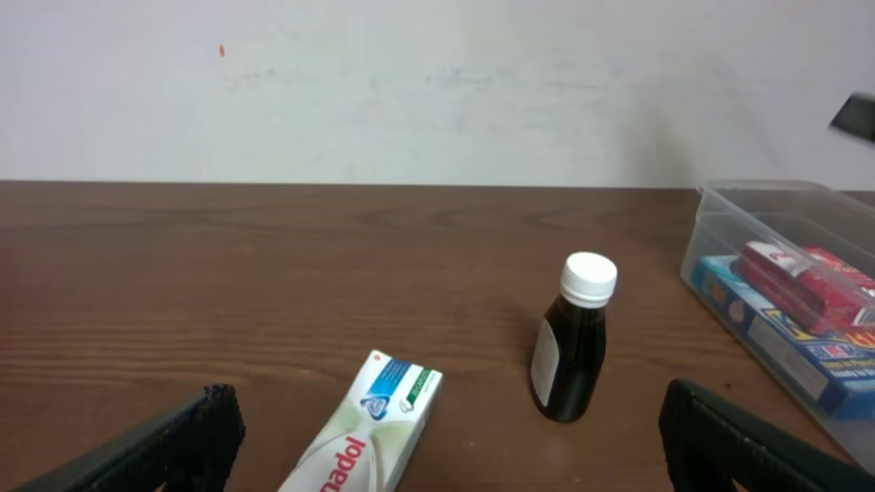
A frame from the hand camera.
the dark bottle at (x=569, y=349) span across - 1.5 inches
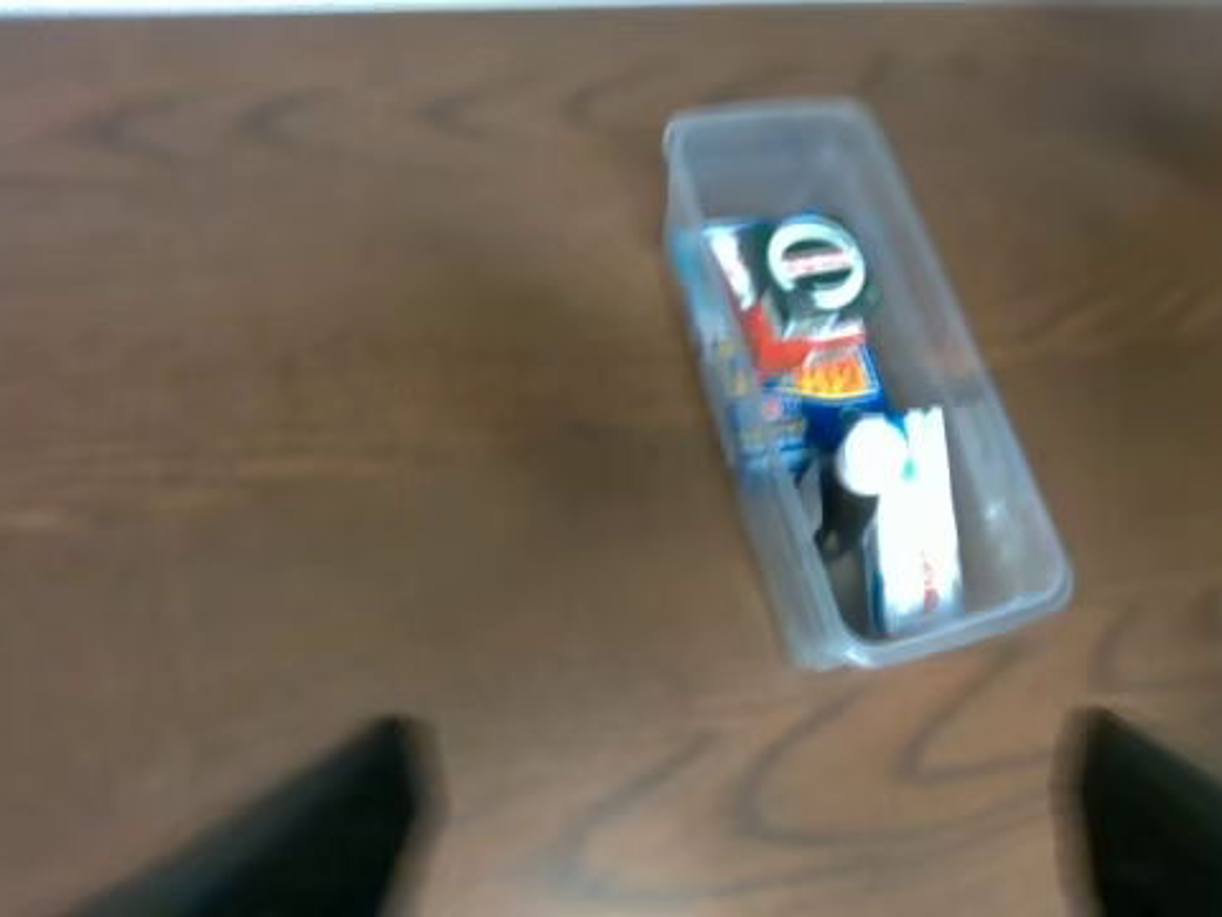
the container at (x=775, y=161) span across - 5.8 inches
